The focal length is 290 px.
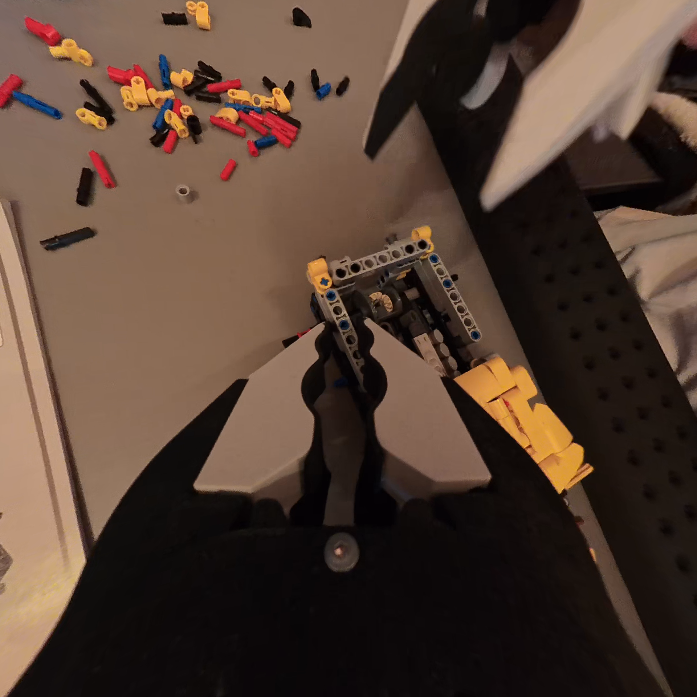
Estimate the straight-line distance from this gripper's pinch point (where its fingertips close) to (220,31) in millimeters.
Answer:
253

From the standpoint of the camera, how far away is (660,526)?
0.178 metres

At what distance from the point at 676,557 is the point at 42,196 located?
16.88 inches

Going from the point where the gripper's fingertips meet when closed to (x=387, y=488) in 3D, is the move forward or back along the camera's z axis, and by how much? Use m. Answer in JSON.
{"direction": "back", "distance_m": 0.079}

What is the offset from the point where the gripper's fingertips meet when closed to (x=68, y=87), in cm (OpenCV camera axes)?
(-17.7, -15.1, 3.3)

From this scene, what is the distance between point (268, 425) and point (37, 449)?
14.4 cm

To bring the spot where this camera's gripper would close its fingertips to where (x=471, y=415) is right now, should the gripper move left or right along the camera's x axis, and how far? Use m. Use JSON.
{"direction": "right", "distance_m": 0.034}

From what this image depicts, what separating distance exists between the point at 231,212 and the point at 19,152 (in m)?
0.120

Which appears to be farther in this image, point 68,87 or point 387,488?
point 68,87

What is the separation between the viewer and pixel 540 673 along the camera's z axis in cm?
3.8

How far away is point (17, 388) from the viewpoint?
14.4cm

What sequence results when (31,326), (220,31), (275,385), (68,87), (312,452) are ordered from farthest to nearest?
1. (220,31)
2. (68,87)
3. (31,326)
4. (275,385)
5. (312,452)

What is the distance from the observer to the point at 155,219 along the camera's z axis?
0.585 ft

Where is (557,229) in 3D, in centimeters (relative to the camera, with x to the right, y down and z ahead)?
(15.6, -8.9, 21.8)

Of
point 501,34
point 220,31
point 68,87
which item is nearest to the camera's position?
point 501,34

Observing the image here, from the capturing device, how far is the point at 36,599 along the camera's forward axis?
12.7 cm

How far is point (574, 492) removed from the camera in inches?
7.66

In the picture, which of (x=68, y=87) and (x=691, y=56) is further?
(x=68, y=87)

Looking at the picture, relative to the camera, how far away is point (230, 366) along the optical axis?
0.169m

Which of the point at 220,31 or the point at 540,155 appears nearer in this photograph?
the point at 540,155

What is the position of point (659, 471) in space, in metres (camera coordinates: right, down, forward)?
(0.199, 0.079, 0.187)

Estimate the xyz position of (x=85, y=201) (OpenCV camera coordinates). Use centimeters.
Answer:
(-15.2, -8.5, 16.9)

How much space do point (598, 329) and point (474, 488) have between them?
20.9cm

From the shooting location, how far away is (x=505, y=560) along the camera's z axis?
0.049m

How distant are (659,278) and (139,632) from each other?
0.335 meters

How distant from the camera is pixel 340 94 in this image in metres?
0.228

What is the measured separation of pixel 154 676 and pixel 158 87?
292mm
